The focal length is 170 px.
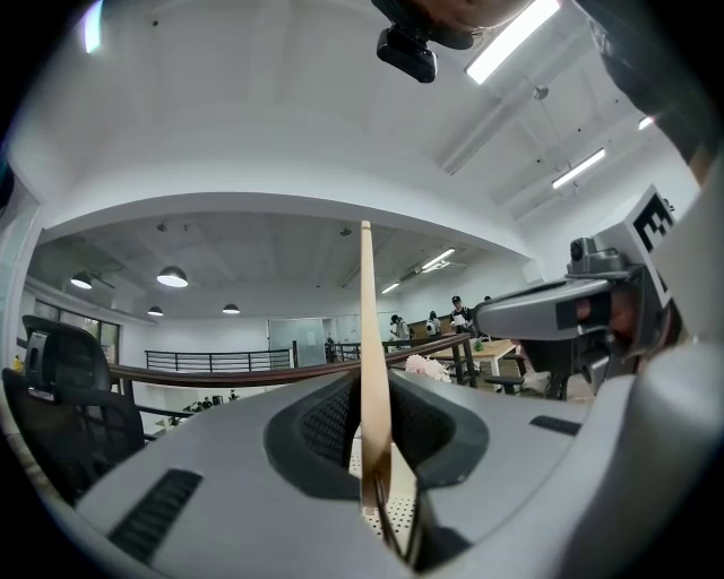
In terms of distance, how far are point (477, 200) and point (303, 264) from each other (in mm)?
4532

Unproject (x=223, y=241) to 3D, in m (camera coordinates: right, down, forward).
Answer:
(-3.183, -1.066, 3.158)

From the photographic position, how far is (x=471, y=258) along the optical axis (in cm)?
509.3

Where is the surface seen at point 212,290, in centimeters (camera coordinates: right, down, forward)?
(-525.6, 4.9, 477.4)

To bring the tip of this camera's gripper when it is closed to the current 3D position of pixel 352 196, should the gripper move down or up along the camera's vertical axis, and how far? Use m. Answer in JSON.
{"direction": "up", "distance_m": 0.844}

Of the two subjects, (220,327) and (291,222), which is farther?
(220,327)

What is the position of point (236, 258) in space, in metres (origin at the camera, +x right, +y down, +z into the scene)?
(-3.364, -0.799, 3.884)

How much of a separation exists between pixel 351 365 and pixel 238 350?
6.124 meters

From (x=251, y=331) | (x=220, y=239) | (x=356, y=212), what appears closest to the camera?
(x=356, y=212)

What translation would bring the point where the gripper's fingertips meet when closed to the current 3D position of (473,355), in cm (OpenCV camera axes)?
(118.6, 68.6, 152.8)

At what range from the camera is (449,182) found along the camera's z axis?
2277mm

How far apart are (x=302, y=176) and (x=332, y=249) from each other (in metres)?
3.196

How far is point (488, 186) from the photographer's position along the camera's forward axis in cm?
271.7

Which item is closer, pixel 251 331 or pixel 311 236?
pixel 311 236

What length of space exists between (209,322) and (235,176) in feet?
20.324

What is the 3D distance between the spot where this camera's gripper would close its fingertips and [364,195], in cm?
159.2

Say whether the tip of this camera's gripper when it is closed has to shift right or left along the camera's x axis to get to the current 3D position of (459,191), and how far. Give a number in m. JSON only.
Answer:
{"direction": "right", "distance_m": 1.511}

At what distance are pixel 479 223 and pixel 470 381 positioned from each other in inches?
87.64

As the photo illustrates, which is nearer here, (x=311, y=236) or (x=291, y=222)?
(x=291, y=222)

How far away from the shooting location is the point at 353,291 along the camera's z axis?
7.074 metres

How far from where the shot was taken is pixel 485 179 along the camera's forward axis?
2.571m

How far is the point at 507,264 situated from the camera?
4034 mm

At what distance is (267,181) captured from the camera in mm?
1088

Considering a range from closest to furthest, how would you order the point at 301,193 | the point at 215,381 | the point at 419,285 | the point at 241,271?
the point at 215,381 < the point at 301,193 < the point at 241,271 < the point at 419,285

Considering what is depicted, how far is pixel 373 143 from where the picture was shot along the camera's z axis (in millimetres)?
1803

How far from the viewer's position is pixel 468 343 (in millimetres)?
1475

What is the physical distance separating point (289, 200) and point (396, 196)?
3.398 ft
